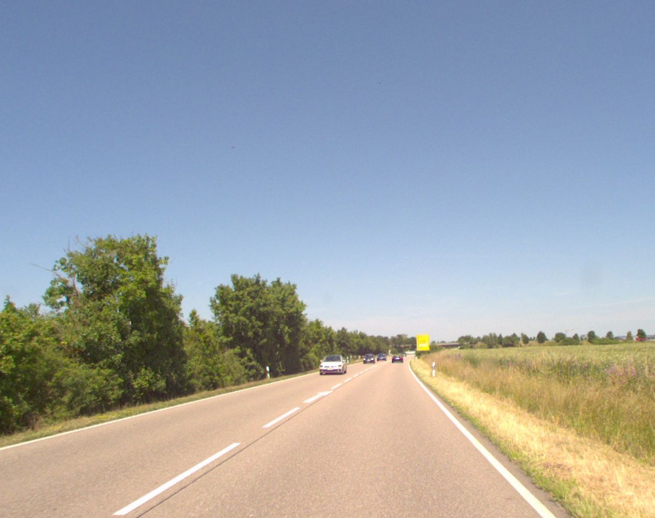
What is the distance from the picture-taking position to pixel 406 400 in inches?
630

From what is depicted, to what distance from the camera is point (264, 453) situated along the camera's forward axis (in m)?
7.89

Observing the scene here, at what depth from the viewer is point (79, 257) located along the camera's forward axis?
67.0 feet

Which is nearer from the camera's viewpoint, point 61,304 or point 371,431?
point 371,431

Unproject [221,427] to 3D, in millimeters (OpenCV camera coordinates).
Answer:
(-2232, 3534, 10905)

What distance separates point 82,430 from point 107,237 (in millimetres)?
9404

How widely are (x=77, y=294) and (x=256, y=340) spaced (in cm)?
1547

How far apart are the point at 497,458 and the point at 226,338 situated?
90.0ft

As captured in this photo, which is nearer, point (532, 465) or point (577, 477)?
point (577, 477)

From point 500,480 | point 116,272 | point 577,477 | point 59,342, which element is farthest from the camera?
point 116,272

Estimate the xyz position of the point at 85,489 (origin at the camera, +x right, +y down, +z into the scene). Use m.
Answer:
(-2.81, 2.67, 6.04)

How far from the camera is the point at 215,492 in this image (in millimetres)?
5637

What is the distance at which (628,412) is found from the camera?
8599mm

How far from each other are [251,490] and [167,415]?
8.73 m

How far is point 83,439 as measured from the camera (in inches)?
391

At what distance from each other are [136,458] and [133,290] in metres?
11.9

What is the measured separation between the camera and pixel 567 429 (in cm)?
1026

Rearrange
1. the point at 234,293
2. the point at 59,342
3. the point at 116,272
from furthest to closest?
the point at 234,293 > the point at 116,272 > the point at 59,342

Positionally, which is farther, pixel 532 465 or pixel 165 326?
pixel 165 326

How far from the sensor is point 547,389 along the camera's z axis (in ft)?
45.1

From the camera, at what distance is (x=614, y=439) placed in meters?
8.30

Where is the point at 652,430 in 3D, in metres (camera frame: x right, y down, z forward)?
(5.06, 2.57, 7.25)

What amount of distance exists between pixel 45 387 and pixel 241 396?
251 inches
